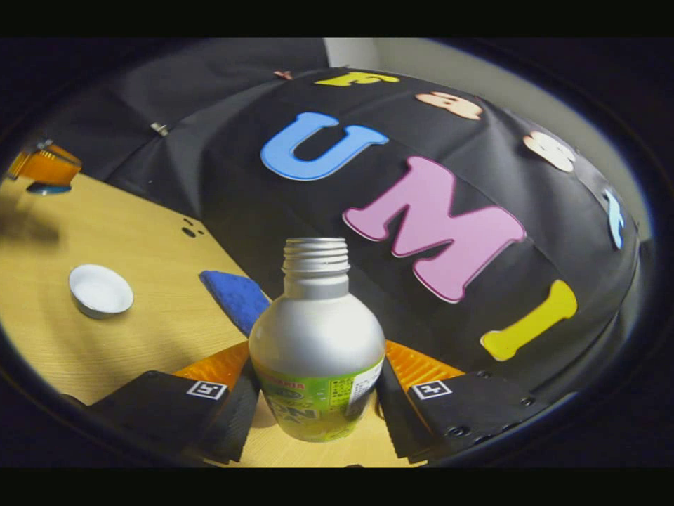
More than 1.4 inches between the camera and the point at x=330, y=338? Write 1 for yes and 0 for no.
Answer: 1
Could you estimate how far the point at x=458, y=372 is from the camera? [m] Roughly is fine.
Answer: 0.09 meters
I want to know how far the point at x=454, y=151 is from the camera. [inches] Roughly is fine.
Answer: 20 inches
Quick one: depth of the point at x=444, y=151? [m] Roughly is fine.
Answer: 0.53 meters
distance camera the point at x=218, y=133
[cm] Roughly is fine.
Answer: 62 centimeters
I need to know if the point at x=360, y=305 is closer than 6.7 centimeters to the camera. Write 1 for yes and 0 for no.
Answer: 0
